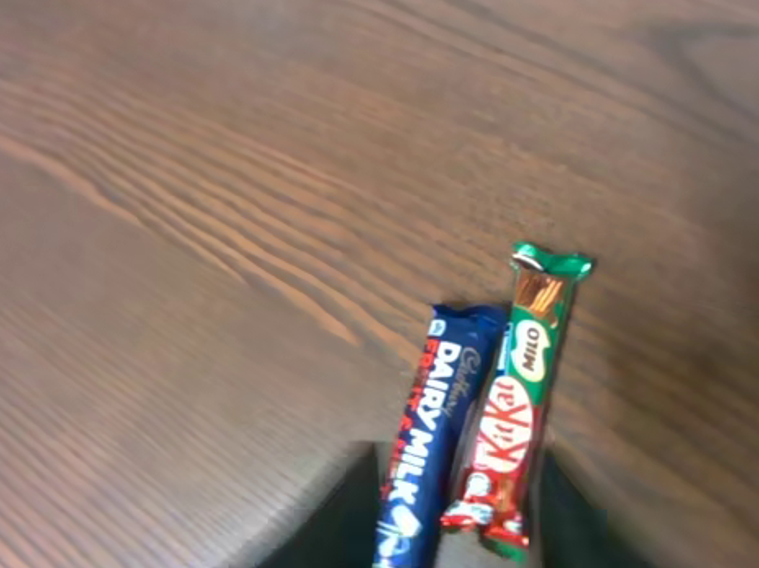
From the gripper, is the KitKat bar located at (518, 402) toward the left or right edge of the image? Right
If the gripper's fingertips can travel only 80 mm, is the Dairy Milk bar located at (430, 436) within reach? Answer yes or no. No
